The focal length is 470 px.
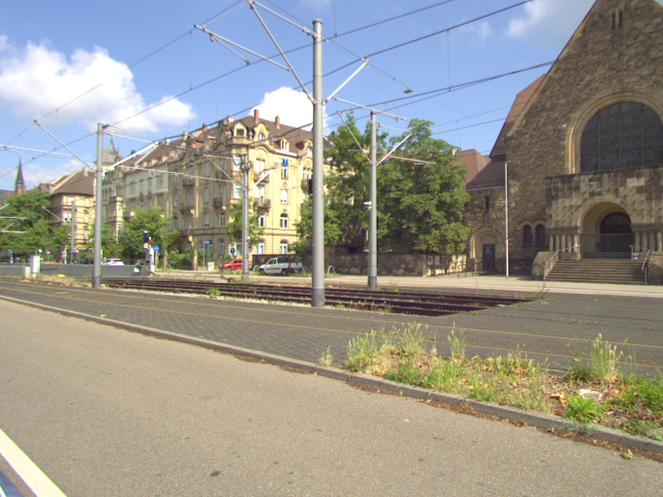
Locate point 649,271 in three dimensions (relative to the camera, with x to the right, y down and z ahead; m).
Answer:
(18.16, 1.30, 25.68)

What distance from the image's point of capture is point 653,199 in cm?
2665

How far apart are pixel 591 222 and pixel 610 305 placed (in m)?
22.6

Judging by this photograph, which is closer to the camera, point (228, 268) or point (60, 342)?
point (60, 342)

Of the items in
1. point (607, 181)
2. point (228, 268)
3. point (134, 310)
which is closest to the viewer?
point (134, 310)

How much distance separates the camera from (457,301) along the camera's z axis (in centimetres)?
1438

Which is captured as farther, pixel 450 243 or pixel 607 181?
pixel 450 243

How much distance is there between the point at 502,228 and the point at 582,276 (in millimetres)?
10050

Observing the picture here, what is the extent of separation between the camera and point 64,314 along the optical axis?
11920mm

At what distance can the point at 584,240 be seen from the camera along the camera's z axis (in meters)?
32.1

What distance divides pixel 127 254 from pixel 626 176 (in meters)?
64.3

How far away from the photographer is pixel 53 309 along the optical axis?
41.9ft

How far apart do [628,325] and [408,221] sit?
26662mm

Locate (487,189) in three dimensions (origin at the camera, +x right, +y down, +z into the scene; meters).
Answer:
(13.00, -4.80, 38.37)

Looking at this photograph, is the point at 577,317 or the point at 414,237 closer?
the point at 577,317

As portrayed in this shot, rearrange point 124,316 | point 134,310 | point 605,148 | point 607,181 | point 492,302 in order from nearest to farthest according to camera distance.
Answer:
point 124,316 < point 134,310 < point 492,302 < point 607,181 < point 605,148

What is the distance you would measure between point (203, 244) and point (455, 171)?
44137mm

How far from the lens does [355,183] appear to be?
135 feet

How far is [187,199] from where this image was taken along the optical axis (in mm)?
72756

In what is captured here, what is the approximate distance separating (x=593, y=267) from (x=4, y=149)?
31.1 meters

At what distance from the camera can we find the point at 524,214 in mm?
35879

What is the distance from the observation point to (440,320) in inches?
373

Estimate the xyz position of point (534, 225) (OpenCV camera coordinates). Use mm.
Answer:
(15676, -1765, 35316)
